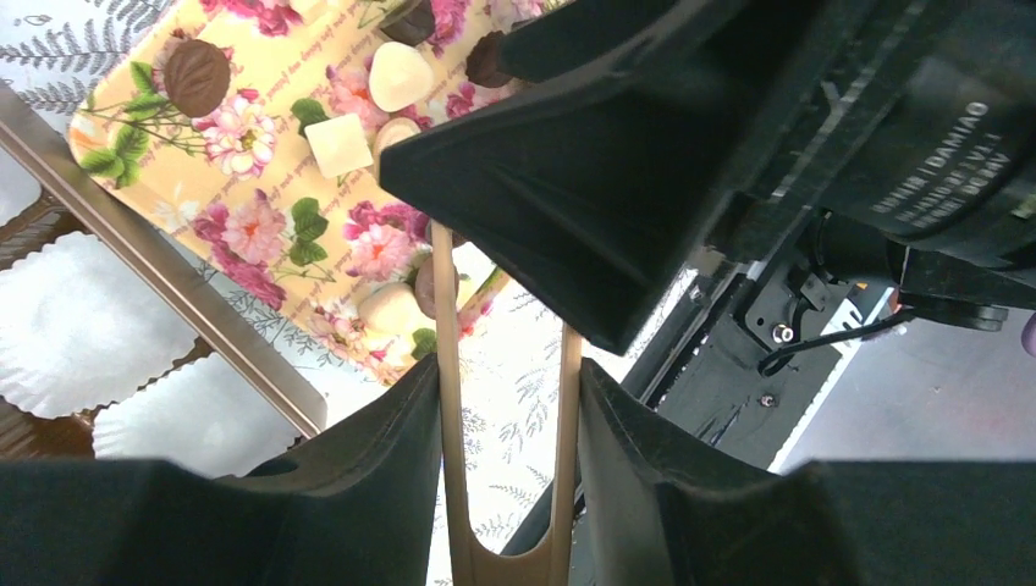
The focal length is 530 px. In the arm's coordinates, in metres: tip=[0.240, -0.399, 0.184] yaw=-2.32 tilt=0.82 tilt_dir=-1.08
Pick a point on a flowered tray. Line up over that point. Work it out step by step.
Flowered tray: pixel (310, 237)
Going straight down, the gripper lands at: (425, 304)
Error right in the picture ≈ -0.060 m
Error up in the picture ≈ 0.036 m
Picture right, in the arm's axes = (cos(yaw), sin(yaw)) = (cos(-2.32), sin(-2.32)) = (-0.681, -0.732)
Picture up, in the arm's axes = (-sin(yaw), cos(yaw)) = (0.732, -0.681)
Move = error right * picture right + error up * picture up = -0.060 * (-0.681, -0.732) + 0.036 * (0.732, -0.681) = (0.067, 0.019) m
Goal = tip + move = (0.240, -0.399) + (0.067, 0.019) = (0.307, -0.380) m
Length of the move = sqrt(0.067^2 + 0.019^2) = 0.070 m
Lined up before the move (within 0.02 m)? 0.070 >= 0.02, so no
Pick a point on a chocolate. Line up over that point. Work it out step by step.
Chocolate: pixel (196, 70)
Going straight down, the gripper lands at: (425, 304)
Error right in the picture ≈ -0.108 m
Error up in the picture ≈ 0.116 m
Picture right, in the arm's axes = (cos(yaw), sin(yaw)) = (cos(-2.32), sin(-2.32)) = (-0.681, -0.732)
Picture up, in the arm's axes = (-sin(yaw), cos(yaw)) = (0.732, -0.681)
Move = error right * picture right + error up * picture up = -0.108 * (-0.681, -0.732) + 0.116 * (0.732, -0.681) = (0.158, 0.000) m
Goal = tip + move = (0.240, -0.399) + (0.158, 0.000) = (0.398, -0.399) m
Length of the move = sqrt(0.158^2 + 0.000^2) = 0.158 m
Lined up before the move (within 0.02 m)? 0.158 >= 0.02, so no
